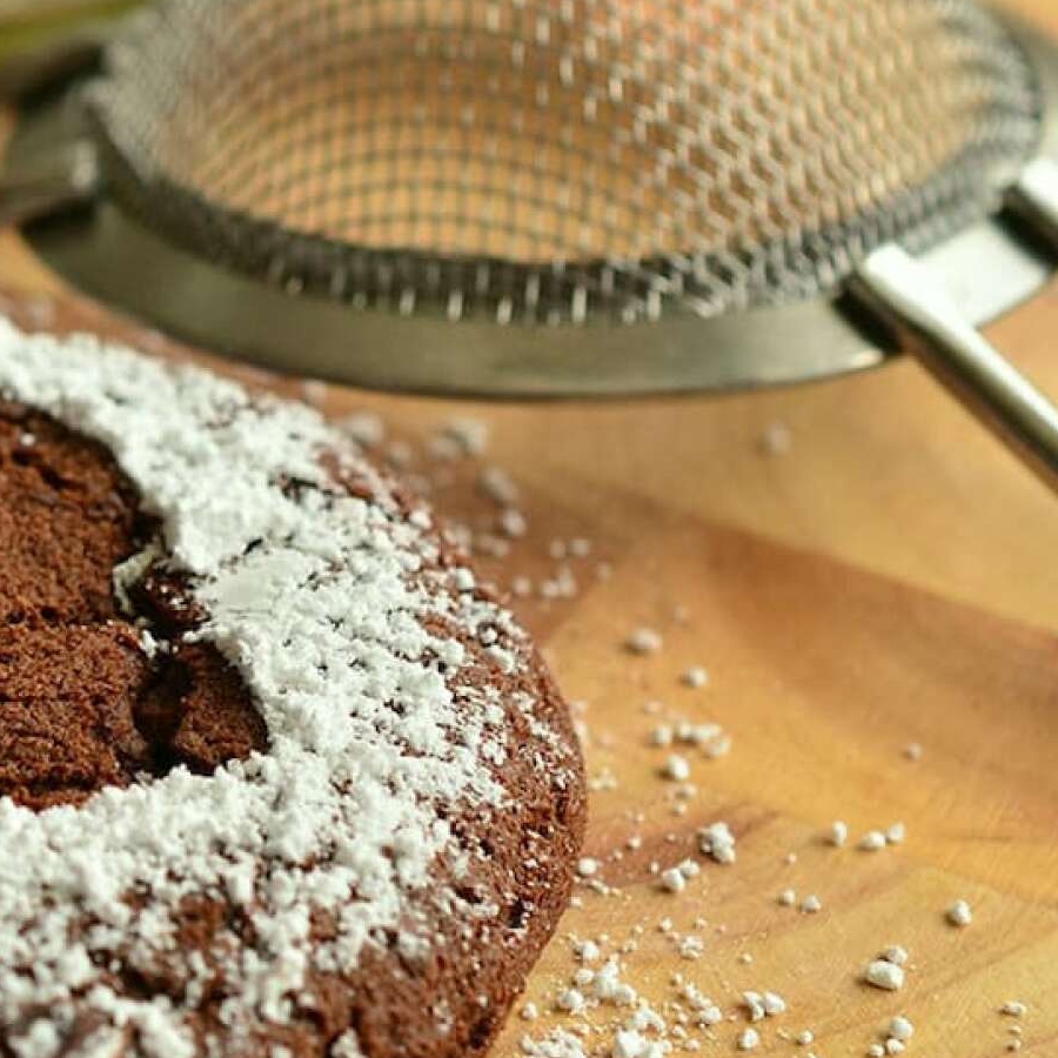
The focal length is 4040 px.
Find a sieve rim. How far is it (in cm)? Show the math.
Pixel: (549, 349)
Edges: (71, 283), (1055, 255)
Size in the image = √((1055 − 71)² + (283 − 255)²) = 984 px
Real size ≈ 7.1 cm
Depth = focal length × real size ÷ size in the image = 4040 × 7.1 ÷ 984 = 29.2 cm
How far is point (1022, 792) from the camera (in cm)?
26.2
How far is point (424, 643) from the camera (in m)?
0.248
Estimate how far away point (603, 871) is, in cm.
25.3
